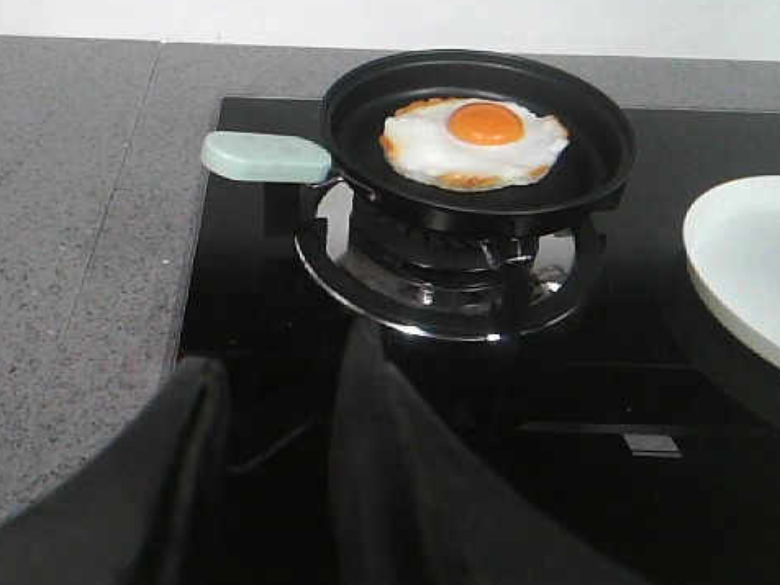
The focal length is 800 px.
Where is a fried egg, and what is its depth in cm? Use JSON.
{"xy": [446, 143], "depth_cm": 43.2}
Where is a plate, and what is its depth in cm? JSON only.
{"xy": [748, 233], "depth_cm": 48.4}
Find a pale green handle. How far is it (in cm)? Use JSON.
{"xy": [238, 156], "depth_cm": 34.4}
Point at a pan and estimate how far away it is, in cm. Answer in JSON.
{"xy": [584, 181], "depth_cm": 41.6}
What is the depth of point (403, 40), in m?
0.699
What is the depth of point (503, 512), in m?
0.081
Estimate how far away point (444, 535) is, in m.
0.076
